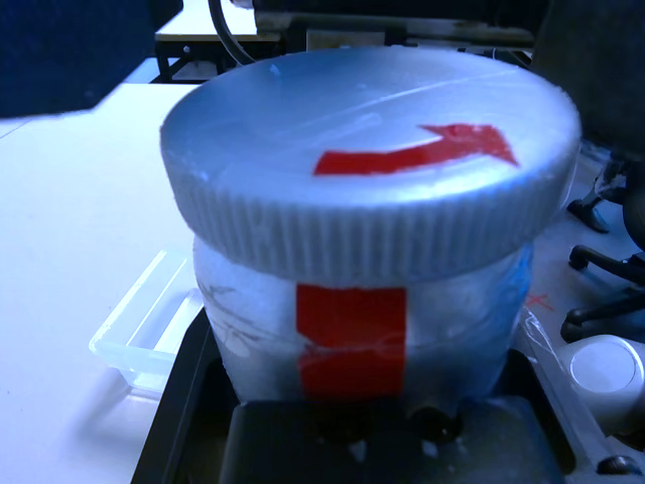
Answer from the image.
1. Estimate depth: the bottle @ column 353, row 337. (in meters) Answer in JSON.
{"value_m": 0.060}
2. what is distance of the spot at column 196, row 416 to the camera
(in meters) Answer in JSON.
{"value_m": 0.076}
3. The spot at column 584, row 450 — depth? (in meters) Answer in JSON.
{"value_m": 0.066}
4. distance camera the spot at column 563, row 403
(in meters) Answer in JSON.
{"value_m": 0.071}
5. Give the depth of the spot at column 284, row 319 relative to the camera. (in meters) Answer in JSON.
{"value_m": 0.061}
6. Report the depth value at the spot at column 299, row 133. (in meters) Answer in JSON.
{"value_m": 0.060}
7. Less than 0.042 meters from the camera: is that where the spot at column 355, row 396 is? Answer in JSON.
{"value": false}
